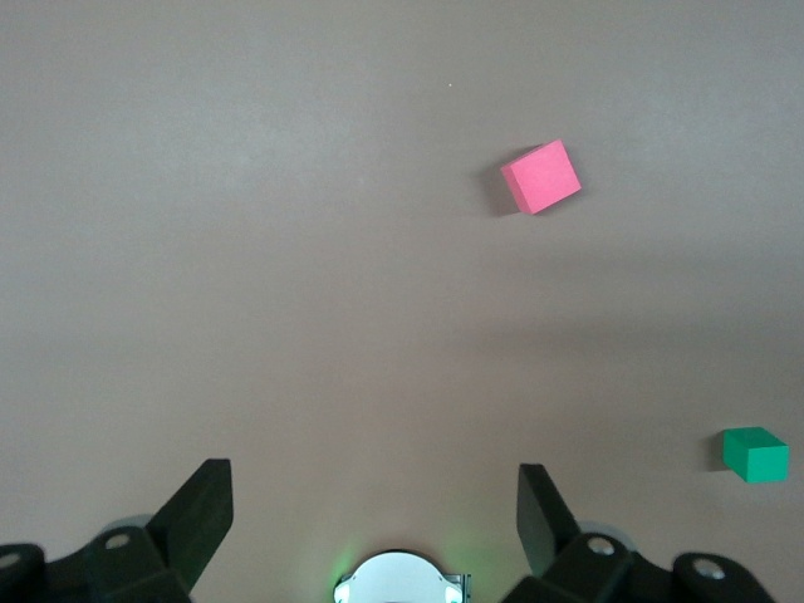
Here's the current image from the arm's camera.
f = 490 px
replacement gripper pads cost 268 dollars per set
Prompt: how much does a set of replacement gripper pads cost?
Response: 268 dollars

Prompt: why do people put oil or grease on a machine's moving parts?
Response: it cuts down friction so the parts move smoothly and wear out more slowly.

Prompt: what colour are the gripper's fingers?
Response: the gripper's fingers are black.

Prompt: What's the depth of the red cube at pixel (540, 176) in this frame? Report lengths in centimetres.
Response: About 52.7 centimeters.

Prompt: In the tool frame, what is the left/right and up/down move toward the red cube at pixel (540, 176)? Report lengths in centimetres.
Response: 15.6 centimeters right and 17.1 centimeters up to line up with the red cube at pixel (540, 176).

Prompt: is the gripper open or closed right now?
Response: it's open

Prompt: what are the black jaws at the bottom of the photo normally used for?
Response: they're used for grabbing and holding things.

